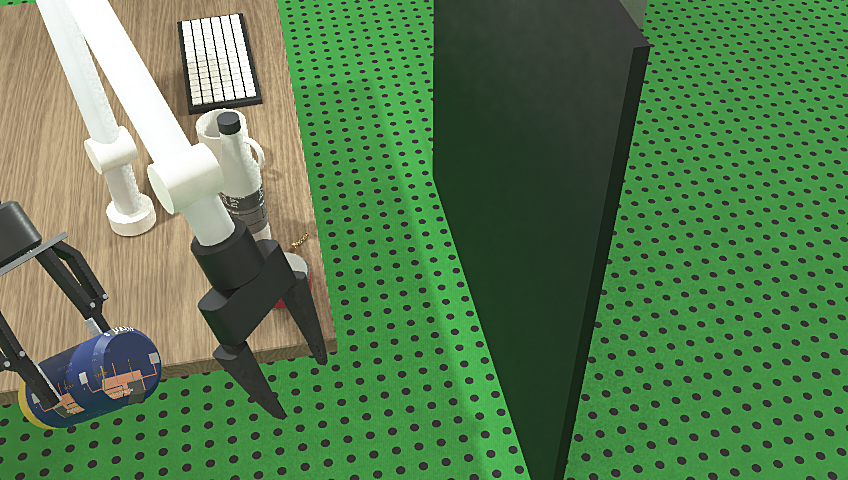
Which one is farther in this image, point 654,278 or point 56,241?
point 654,278

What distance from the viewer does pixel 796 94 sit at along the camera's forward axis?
271.7cm

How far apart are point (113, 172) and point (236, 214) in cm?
19.0

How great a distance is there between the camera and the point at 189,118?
1.595m

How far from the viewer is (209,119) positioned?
4.769 ft

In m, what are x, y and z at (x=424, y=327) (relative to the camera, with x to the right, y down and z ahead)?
(0.001, 0.201, 2.078)

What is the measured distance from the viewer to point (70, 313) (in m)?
1.274

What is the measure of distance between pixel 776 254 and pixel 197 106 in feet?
4.762

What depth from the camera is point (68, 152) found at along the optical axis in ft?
5.015

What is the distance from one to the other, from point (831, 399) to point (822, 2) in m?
1.709

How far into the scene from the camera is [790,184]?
7.963 feet

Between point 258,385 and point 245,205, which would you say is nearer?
point 258,385

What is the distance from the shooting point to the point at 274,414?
3.345ft

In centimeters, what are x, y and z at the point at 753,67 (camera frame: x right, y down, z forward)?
(102.6, -53.7, 281.9)

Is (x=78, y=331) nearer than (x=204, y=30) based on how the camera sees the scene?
Yes

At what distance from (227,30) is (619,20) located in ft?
3.188

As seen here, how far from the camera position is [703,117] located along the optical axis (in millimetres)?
2638
